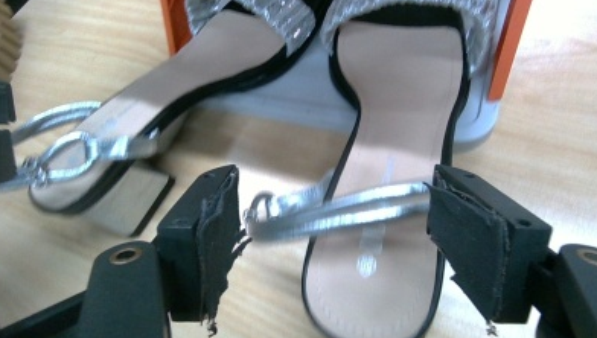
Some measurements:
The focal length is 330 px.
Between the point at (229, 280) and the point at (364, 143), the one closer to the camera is the point at (364, 143).
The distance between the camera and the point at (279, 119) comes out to 9.1 inches.
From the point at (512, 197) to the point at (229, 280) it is 6.4 inches.
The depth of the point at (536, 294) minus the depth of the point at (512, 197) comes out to -4.1 inches.
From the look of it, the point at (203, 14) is 10.7 inches from the camera.
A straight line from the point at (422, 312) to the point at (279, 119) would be 6.0 inches long.
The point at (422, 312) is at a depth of 4.6 inches.
